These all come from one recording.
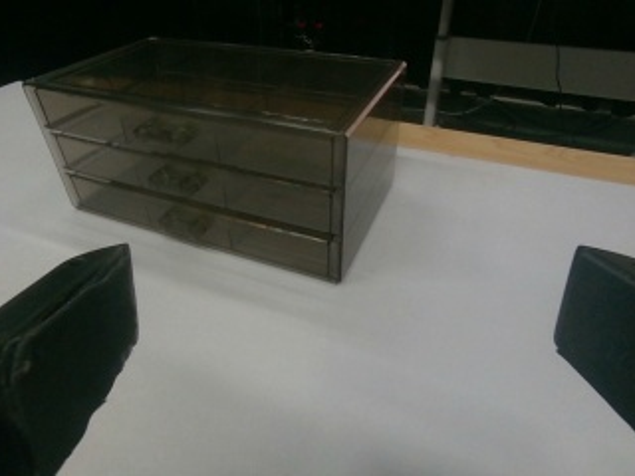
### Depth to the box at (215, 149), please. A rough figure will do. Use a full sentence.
From where the picture was taken, the box at (215, 149) is about 25 cm away.

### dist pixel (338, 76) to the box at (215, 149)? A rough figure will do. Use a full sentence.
The distance separating pixel (338, 76) and the box at (215, 149) is roughly 12 cm.

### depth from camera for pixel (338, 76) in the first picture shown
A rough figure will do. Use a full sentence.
The distance from the camera to pixel (338, 76) in the first picture shown is 32 cm.

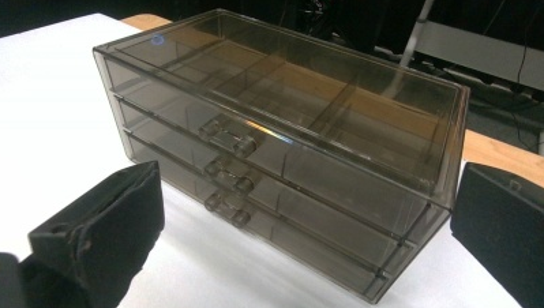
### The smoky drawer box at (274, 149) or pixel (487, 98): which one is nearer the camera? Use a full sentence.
Comparing the smoky drawer box at (274, 149) and pixel (487, 98), the smaller distance from the camera belongs to the smoky drawer box at (274, 149).

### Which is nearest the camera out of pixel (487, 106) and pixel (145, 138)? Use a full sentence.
When pixel (487, 106) and pixel (145, 138) are compared by distance to the camera, the closer is pixel (145, 138).

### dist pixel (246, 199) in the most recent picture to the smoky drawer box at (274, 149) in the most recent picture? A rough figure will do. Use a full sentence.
The smoky drawer box at (274, 149) in the most recent picture lies at a distance from pixel (246, 199) in the most recent picture of about 5 cm.

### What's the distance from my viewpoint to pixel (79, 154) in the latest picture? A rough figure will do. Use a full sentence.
From the lens, pixel (79, 154) in the latest picture is about 27 cm away.

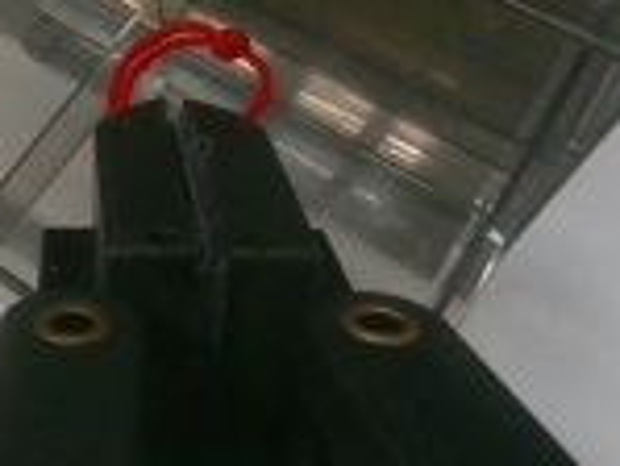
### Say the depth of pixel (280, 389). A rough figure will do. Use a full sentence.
Pixel (280, 389) is at a depth of 8 cm.

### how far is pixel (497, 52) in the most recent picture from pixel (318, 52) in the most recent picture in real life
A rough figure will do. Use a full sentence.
The actual distance between pixel (318, 52) in the most recent picture and pixel (497, 52) in the most recent picture is close to 4 cm.

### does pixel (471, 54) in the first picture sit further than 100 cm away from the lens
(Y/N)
Y

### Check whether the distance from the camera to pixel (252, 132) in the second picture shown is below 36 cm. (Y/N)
Y

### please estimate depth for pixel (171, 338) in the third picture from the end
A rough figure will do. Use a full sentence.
Pixel (171, 338) in the third picture from the end appears at a camera distance of 25 cm.

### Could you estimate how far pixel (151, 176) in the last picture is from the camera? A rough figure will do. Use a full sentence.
Pixel (151, 176) in the last picture sits 9 cm from the camera.

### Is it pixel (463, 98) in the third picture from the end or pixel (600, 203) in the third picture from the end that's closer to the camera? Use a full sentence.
Looking at pixel (463, 98) in the third picture from the end and pixel (600, 203) in the third picture from the end, the camera sits closer to pixel (600, 203) in the third picture from the end.

